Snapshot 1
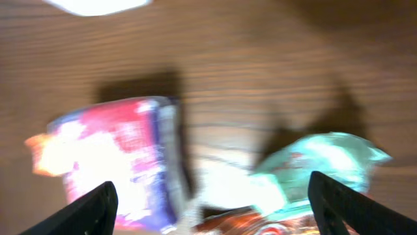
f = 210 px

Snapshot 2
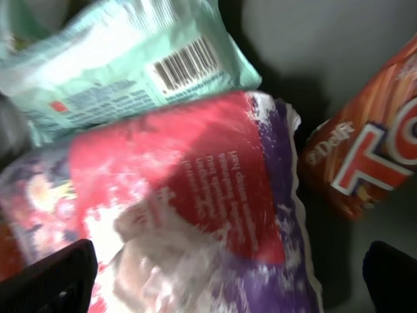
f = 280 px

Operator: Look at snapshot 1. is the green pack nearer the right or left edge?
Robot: right
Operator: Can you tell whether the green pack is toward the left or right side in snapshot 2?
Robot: left
